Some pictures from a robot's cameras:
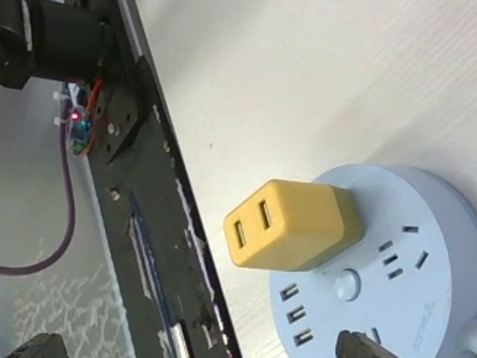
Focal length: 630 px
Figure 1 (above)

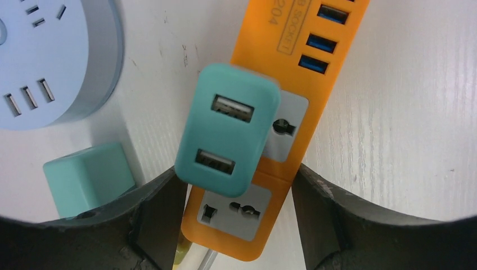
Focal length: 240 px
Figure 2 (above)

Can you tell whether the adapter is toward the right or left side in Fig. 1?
right

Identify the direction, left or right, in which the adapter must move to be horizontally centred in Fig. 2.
right

